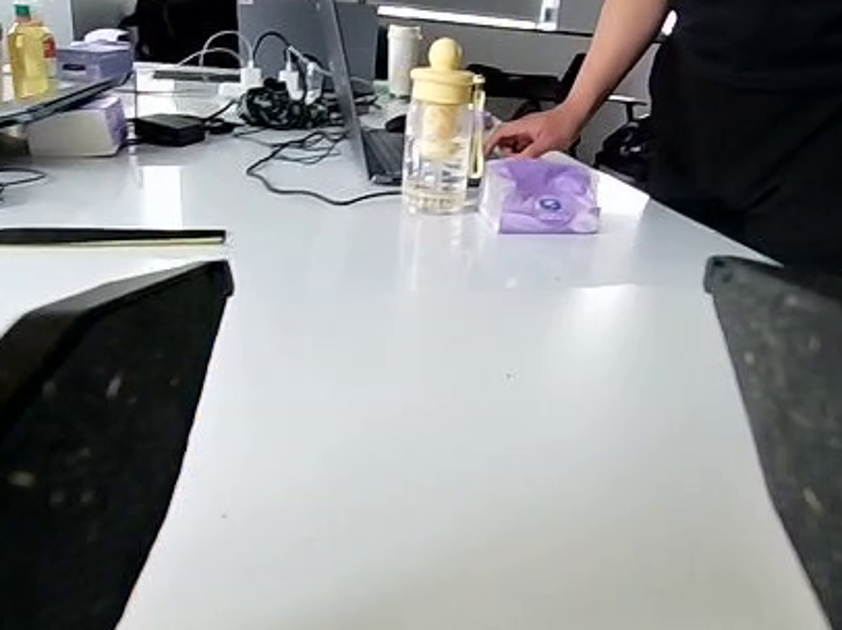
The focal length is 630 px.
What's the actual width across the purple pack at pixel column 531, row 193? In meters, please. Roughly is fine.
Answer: 0.08 m
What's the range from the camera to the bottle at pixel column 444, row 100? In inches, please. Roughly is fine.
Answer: 26 in
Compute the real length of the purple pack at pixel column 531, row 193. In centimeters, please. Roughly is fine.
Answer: 12 cm
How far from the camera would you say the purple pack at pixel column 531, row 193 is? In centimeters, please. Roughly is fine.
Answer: 67 cm
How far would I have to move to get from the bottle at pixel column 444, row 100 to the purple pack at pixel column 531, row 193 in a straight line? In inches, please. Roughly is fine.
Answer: 5 in
